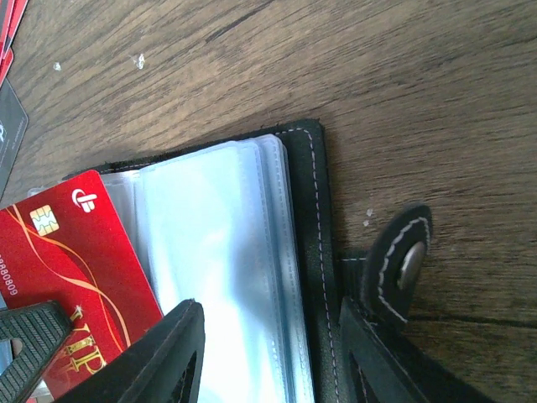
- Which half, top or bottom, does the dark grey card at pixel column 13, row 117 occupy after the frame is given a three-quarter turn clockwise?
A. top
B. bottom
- B. bottom
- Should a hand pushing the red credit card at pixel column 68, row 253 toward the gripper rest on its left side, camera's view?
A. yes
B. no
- A. yes
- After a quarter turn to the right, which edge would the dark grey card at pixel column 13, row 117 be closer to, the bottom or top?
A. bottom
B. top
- B. top
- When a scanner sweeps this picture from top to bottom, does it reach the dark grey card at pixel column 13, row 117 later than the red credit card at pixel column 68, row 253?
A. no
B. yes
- A. no
